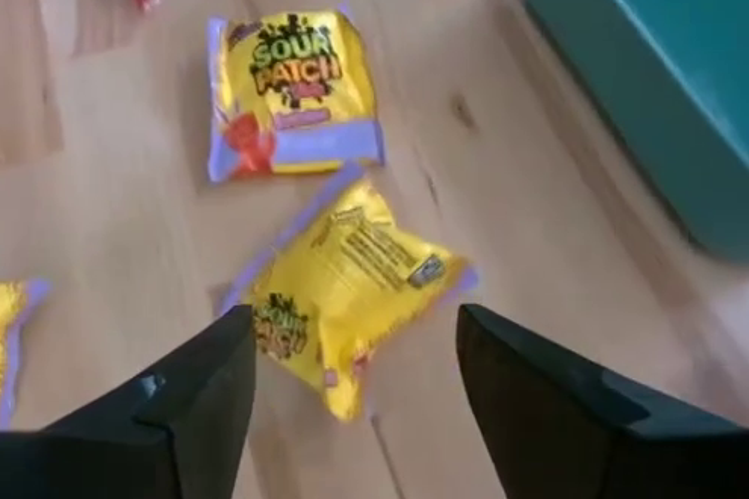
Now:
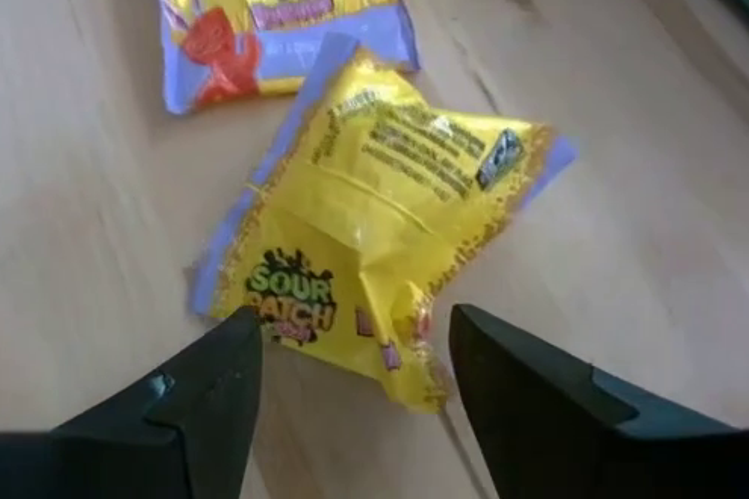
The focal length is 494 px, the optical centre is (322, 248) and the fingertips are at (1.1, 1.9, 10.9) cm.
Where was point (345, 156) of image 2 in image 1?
[329, 248]
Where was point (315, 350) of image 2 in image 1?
[287, 364]
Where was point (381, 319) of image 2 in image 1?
[327, 354]
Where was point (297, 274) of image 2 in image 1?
[287, 312]
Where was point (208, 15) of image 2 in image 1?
[243, 117]
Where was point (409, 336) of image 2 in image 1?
[347, 369]
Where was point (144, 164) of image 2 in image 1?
[190, 215]
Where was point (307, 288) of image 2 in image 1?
[292, 322]
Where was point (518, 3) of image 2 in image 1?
[464, 122]
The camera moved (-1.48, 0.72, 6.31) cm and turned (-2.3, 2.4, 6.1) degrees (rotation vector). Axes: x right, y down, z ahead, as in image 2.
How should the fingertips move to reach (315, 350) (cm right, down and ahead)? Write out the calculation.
Match in image 1: (287, 364)
Lens distortion: small
Corrected for the turn = (287, 364) rotated by (2.3, -2.4, -6.1) degrees = (278, 348)
Shift in x = 278 - 315 = -37 px
Pixels from centre = 278 - 322 = -44 px
Depth = (focal length · move right - pixels from centre · move ahead) / shift = (494 · (-1.48) - (-44) · 6.31) / (-37) = (-731.12 - (-277.64)) / (-37) = -453.48 / (-37) = 12.3 cm
Right of the camera = (x - centre x) · depth / focal length = (315 - 322) · 12.3 / 494 = -0.2 cm
Down from the camera = (y - centre y) · depth / focal length = (350 - 248) · 12.3 / 494 = 2.5 cm
Offset = (right, down, depth) - fingertips = (-0.2, 2.5, 12.3) - (1.1, 1.9, 10.9) = (-1.3, 0.6, 1.4) cm
Between the fingers? maybe
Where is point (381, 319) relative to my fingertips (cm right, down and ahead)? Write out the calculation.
Match in image 1: (327, 354)
Lens distortion: small
Corrected for the turn = (327, 354) rotated by (2.3, -2.4, -6.1) degrees = (316, 333)
Shift in x = 316 - 381 = -65 px
Pixels from centre = 316 - 322 = -6 px
Depth = (focal length · move right - pixels from centre · move ahead) / shift = (494 · (-1.48) - (-6) · 6.31) / (-65) = (-731.12 - (-37.86)) / (-65) = -693.26 / (-65) = 10.7 cm
Right of the camera = (x - centre x) · depth / focal length = (381 - 322) · 10.7 / 494 = 1.3 cm
Down from the camera = (y - centre y) · depth / focal length = (319 - 248) · 10.7 / 494 = 1.5 cm
Offset = (right, down, depth) - fingertips = (1.3, 1.5, 10.7) - (1.1, 1.9, 10.9) = (0.2, -0.4, -0.2) cm
Between the fingers? yes
